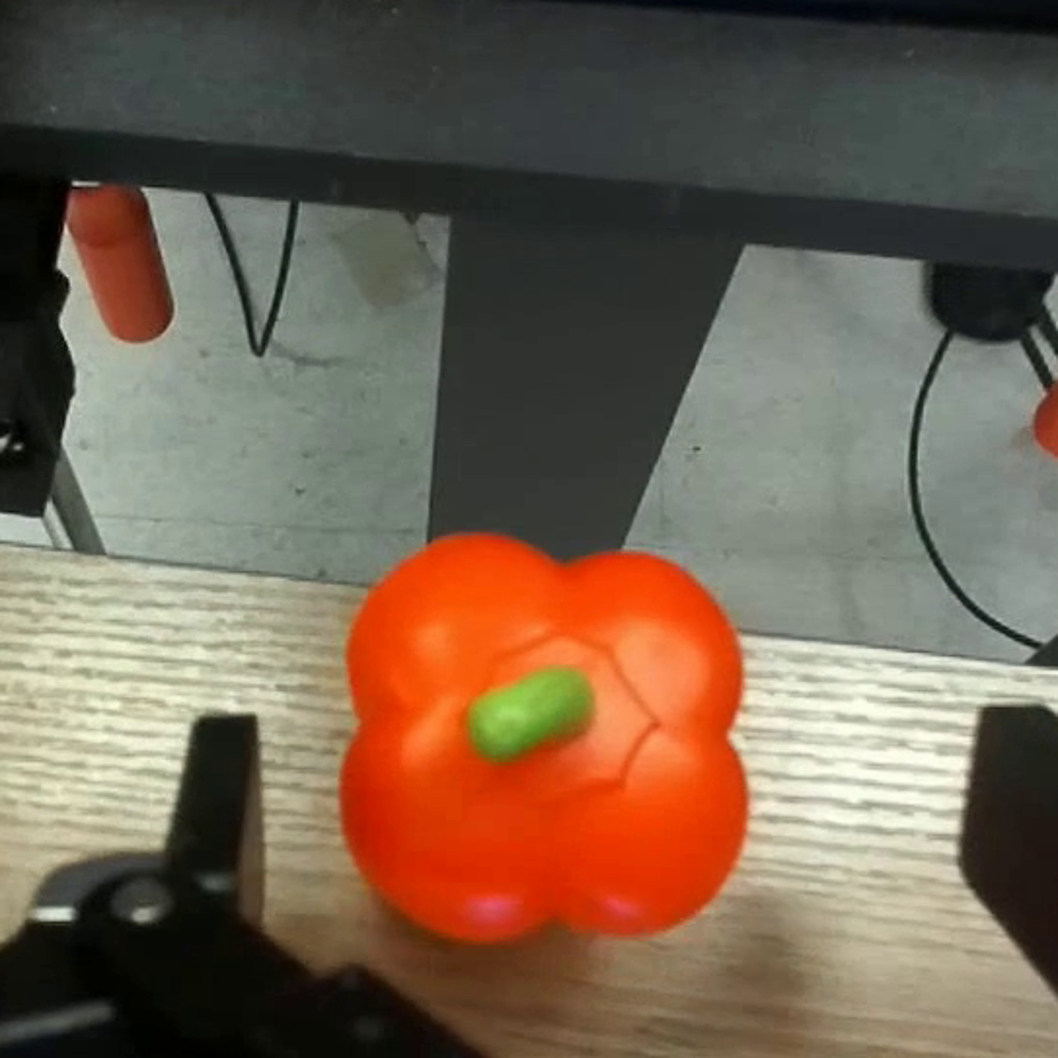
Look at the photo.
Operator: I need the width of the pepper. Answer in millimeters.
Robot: Roughly 41 millimetres.
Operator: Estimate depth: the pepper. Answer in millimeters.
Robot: Roughly 153 millimetres.
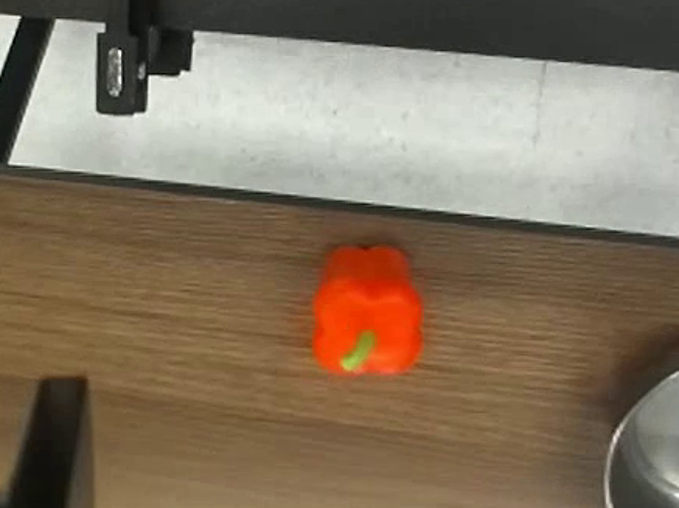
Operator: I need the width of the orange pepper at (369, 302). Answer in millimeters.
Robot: Roughly 44 millimetres.
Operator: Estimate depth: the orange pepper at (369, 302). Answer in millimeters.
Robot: Roughly 468 millimetres.
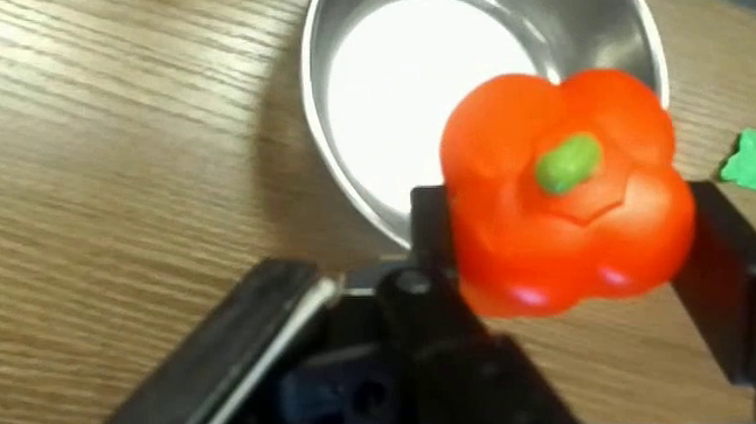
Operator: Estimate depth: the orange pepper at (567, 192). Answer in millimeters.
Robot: Roughly 145 millimetres.
